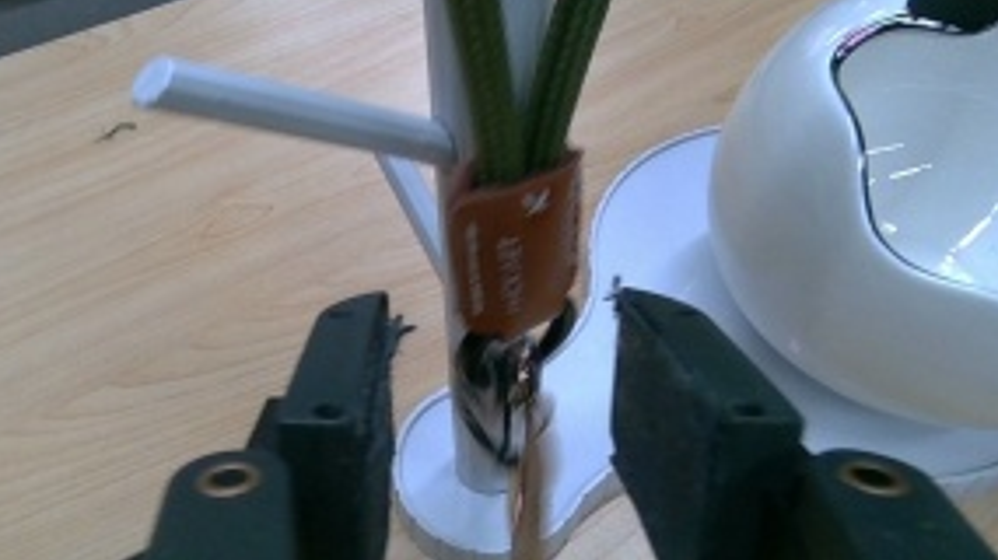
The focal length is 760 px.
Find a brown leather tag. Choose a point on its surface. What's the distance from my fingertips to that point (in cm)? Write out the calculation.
Where the fingertips would meet: at (492, 362), depth ~ 11.4 cm
Brown leather tag: at (513, 222), depth ~ 12.1 cm
Ahead = object depth - fingertip depth = 12.1 - 11.4 = 0.7 cm
Right of the fingertips ~ 0.4 cm
Down from the fingertips ~ -2.2 cm
Distance = sqrt(ahead**2 + right**2 + down**2) = sqrt(0.7**2 + 0.4**2 + (-2.2)**2) = 2.3 cm
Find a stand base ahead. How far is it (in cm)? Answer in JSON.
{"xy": [653, 253], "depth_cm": 28.7}
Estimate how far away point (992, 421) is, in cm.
19.8
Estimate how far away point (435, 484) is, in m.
0.223
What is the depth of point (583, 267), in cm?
28.9
